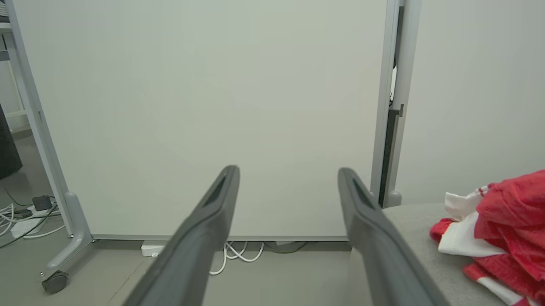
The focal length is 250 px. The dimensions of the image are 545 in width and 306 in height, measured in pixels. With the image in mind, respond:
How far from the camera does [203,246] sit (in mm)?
73

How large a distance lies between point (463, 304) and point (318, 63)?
0.57 metres

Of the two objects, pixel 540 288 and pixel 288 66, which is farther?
pixel 288 66

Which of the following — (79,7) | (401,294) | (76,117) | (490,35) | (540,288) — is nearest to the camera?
(401,294)

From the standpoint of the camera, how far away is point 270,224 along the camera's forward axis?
0.82 m

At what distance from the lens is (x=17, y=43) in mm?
707

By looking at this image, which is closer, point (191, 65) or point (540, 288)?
point (540, 288)

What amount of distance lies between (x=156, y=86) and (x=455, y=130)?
82.9 cm

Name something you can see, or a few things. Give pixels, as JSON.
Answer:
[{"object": "light grey seat", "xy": [428, 263]}]

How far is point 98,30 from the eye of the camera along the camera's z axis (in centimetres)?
67.2

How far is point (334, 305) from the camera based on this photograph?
2.144 feet

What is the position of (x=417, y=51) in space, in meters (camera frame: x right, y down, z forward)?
(0.360, -0.255, 0.604)

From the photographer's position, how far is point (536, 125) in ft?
2.03

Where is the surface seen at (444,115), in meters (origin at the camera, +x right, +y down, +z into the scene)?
(0.465, -0.102, 0.647)

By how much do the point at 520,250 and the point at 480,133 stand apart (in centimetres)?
55.4

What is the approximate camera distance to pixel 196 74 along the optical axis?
2.244 feet

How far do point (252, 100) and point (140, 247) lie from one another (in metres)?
0.70

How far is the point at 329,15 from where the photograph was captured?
603 mm
